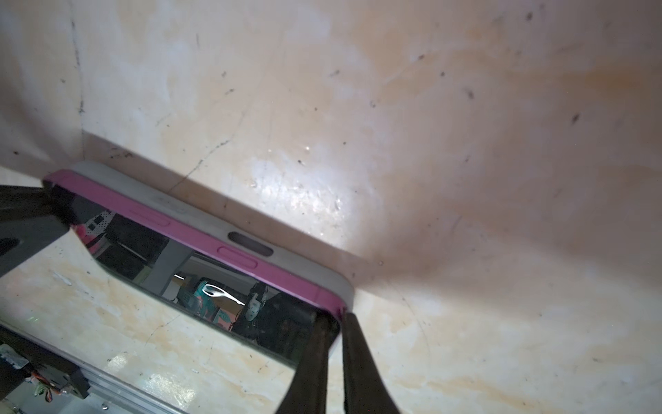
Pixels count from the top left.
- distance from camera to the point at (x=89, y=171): 105 millimetres.
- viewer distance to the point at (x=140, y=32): 79 millimetres.
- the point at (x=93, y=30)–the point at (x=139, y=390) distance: 342 millimetres.
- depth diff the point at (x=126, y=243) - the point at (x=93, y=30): 25 millimetres.
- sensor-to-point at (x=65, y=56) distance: 92 millimetres.
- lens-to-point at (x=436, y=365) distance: 116 millimetres.
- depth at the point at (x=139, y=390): 263 millimetres.
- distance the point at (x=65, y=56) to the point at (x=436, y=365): 205 millimetres.
